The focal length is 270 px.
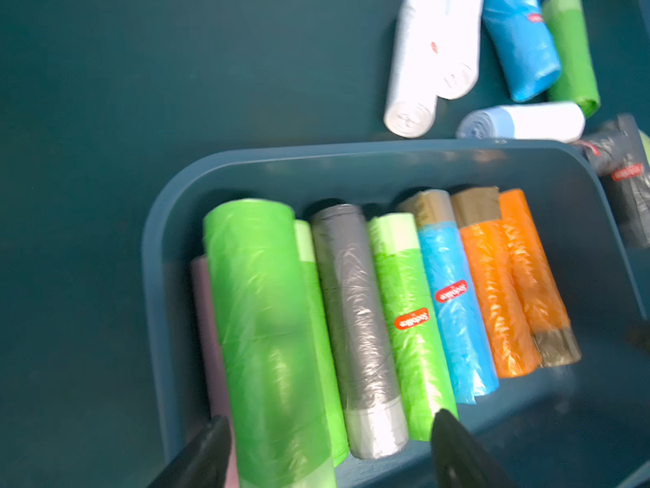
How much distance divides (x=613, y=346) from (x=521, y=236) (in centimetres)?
12.1

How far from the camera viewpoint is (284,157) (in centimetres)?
15.6

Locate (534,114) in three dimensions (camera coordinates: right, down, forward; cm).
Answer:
(21.6, -12.3, 28.8)

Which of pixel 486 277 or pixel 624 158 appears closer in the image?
pixel 486 277

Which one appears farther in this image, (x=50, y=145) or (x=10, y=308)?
(x=50, y=145)

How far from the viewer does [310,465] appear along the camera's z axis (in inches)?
4.55

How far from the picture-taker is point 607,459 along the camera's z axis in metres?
0.193

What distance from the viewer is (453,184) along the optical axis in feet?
0.799

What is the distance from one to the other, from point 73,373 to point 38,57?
202 mm

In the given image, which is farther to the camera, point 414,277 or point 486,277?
point 486,277

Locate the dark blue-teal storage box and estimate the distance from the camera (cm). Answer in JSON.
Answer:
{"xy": [152, 253], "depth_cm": 12.6}

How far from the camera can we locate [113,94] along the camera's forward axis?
0.209 metres

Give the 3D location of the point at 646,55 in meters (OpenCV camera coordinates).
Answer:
(0.542, -0.297, 0.480)

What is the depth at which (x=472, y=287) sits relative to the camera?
0.674ft

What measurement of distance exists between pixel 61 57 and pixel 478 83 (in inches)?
15.52

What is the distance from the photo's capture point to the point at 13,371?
0.156m

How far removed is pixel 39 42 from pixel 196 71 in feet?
0.323

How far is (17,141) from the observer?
184mm
